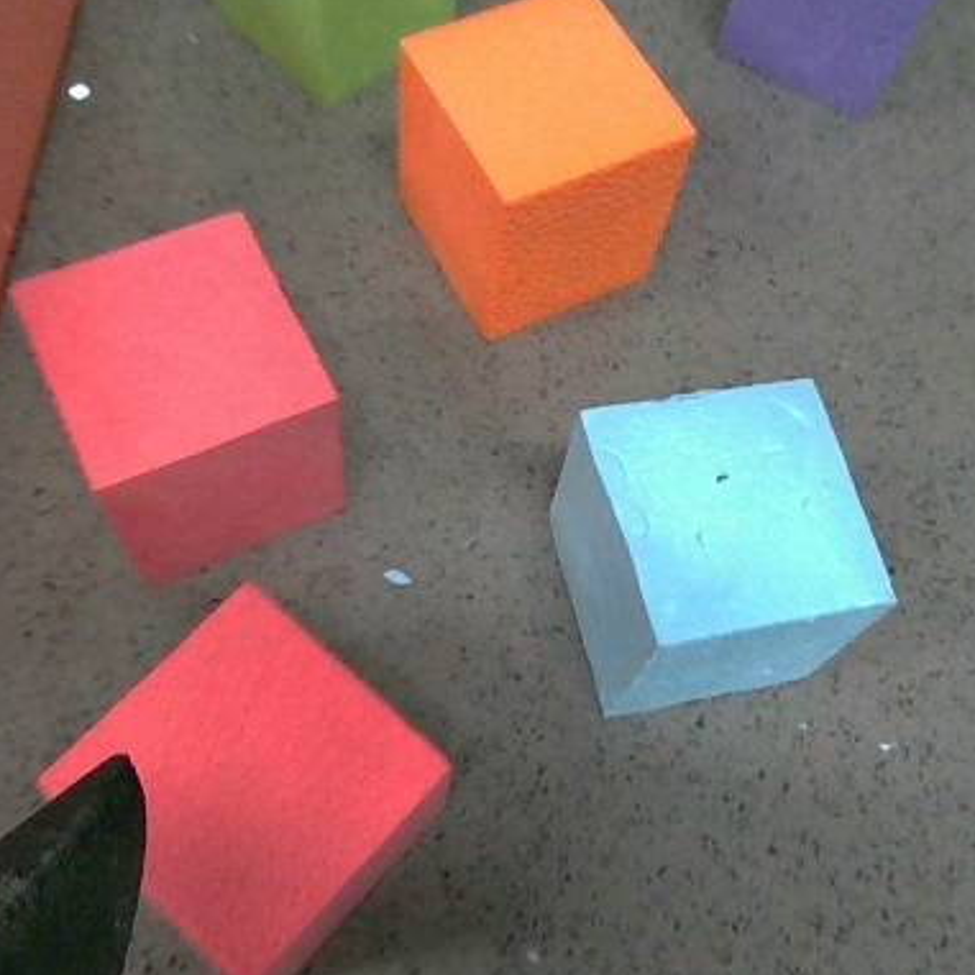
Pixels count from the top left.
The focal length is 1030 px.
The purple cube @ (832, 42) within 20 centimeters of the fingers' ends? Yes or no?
no
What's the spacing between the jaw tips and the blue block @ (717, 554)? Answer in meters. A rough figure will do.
0.14 meters
